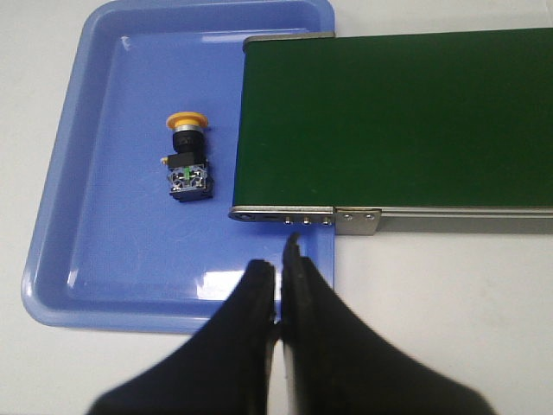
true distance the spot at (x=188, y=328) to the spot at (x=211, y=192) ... 120 mm.
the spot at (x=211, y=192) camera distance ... 387 mm.
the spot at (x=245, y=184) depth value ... 324 mm.
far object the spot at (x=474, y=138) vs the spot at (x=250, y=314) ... The spot at (x=474, y=138).
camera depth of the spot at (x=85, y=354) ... 355 mm.
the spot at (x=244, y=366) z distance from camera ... 68 mm.
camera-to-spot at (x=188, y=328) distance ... 331 mm.
